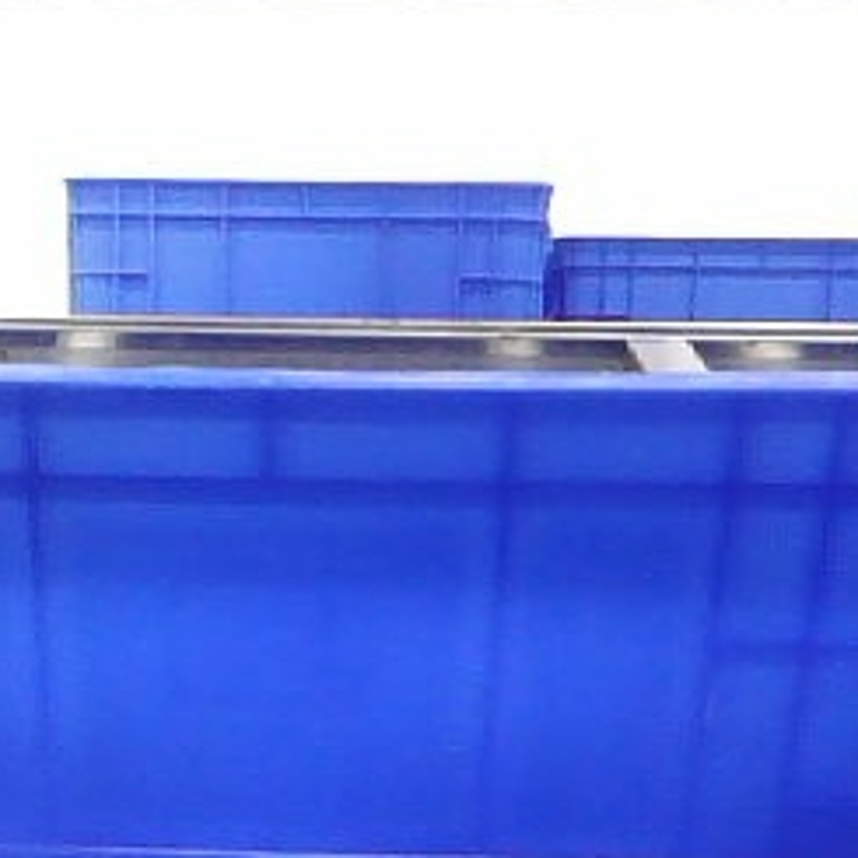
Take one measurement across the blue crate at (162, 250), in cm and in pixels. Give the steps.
Actual size ≈ 42.3 cm
Opposite edges: (71, 246), (543, 252)
Size in the image = sqrt((543 - 71)^2 + (252 - 246)^2) = 472 px
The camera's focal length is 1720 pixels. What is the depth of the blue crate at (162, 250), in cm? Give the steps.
Distance = focal length * actual size / size in the image = 1720 * 42.3 / 472 = 154.1 cm
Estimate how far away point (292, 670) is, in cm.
53.1
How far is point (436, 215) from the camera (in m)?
1.54
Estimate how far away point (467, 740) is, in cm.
53.9
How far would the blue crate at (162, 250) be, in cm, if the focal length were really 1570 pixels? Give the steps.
Distance = focal length * actual size / size in the image = 1570 * 42.3 / 472 = 140.7 cm
